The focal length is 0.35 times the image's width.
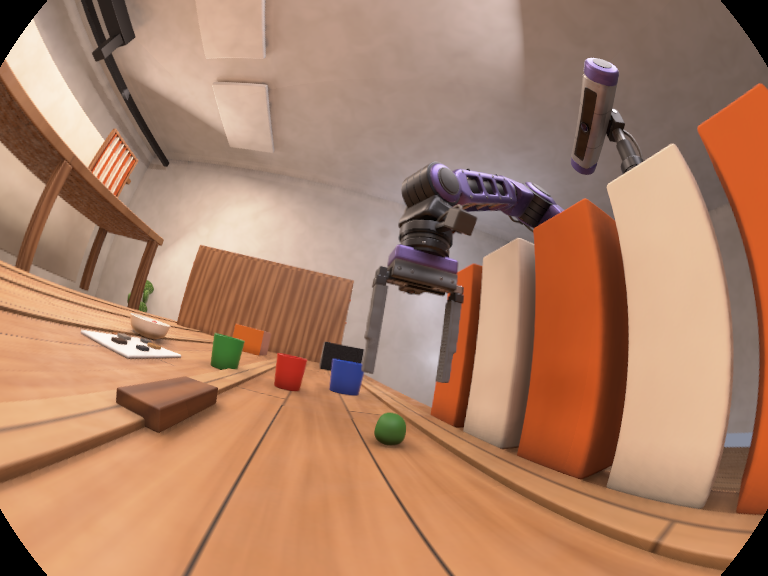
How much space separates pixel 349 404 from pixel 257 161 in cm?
456.9

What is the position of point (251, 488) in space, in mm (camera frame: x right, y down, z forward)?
(-82, 124, 118)

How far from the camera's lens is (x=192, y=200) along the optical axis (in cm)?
364.0

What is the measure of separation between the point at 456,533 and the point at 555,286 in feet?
0.88

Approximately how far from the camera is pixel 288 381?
48.9 cm

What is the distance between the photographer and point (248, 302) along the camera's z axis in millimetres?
1709

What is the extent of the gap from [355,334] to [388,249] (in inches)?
57.79

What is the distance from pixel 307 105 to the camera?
2660 millimetres

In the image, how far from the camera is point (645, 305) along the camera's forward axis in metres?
0.15

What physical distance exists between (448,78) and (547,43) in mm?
1097

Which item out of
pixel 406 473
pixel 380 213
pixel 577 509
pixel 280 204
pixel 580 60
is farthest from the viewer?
pixel 380 213

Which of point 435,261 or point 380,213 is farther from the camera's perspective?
point 380,213

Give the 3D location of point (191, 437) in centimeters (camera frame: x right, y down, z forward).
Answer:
(-15.5, 12.0, 15.2)

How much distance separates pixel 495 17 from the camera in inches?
50.33

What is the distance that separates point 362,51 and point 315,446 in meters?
3.00

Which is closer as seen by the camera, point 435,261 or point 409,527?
point 409,527

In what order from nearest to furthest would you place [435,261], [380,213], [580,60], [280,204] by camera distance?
[435,261], [580,60], [280,204], [380,213]

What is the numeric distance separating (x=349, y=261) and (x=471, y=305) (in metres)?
3.74

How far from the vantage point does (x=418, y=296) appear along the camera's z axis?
13.987ft

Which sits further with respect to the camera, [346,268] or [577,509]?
[346,268]

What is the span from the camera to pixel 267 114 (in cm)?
271.9

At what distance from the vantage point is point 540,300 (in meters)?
0.29

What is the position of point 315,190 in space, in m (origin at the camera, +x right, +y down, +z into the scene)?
(-1.165, -1.658, 4.235)
